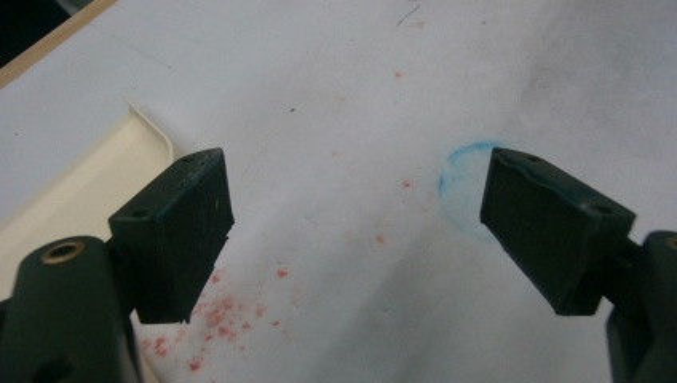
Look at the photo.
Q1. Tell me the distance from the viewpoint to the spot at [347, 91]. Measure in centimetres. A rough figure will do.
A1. 20 cm.

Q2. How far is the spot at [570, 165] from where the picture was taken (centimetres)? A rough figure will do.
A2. 15 cm.

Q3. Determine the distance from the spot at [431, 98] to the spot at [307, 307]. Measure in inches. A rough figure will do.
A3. 5 in.

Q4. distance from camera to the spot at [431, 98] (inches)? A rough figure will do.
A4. 7 in.

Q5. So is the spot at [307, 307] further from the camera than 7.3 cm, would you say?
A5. Yes.

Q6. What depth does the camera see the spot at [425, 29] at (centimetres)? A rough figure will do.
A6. 21 cm.

